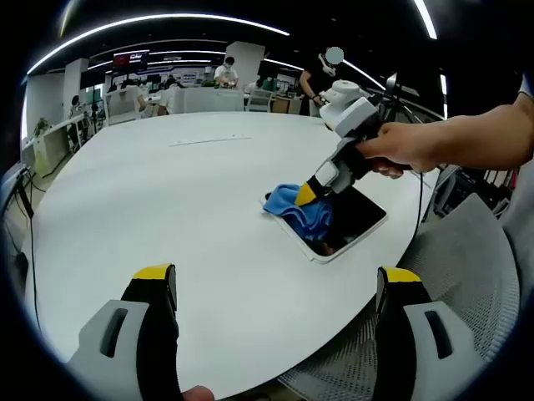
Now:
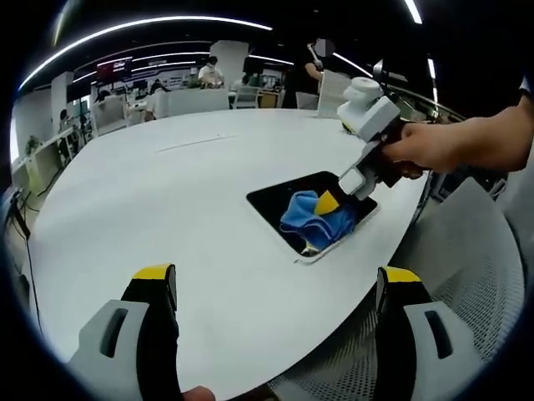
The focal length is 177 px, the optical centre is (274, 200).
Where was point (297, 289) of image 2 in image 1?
[305, 288]
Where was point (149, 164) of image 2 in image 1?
[161, 157]
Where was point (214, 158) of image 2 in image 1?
[227, 156]
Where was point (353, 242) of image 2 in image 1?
[360, 248]
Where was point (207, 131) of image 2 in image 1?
[220, 130]
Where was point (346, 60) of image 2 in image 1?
[360, 71]
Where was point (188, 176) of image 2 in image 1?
[200, 171]
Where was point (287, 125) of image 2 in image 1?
[299, 131]
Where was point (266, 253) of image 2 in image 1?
[276, 252]
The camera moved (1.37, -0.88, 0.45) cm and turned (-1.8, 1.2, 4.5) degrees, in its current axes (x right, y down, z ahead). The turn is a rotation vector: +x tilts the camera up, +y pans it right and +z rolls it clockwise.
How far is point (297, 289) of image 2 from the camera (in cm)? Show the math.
In image 1: (305, 288)
Lens distortion: too large to triangulate
Estimated depth ≈ 19.1 cm
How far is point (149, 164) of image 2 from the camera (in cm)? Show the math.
In image 1: (161, 157)
Lens distortion: too large to triangulate
Estimated depth ≈ 41.1 cm
